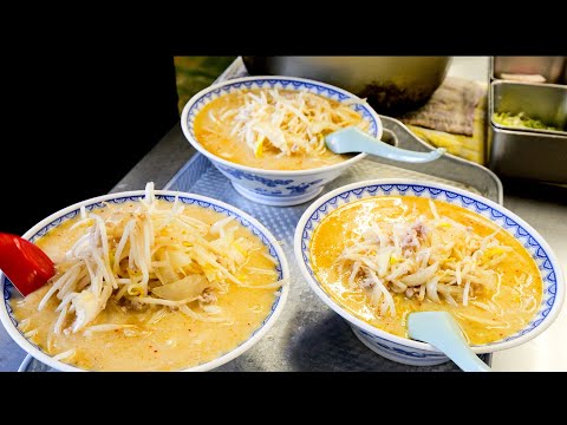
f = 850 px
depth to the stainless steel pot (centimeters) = 99.0
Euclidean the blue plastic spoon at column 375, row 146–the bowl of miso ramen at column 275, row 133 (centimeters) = 10.5
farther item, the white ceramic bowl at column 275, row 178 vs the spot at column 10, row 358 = white ceramic bowl at column 275, row 178
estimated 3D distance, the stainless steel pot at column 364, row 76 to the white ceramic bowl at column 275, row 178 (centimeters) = 21.4
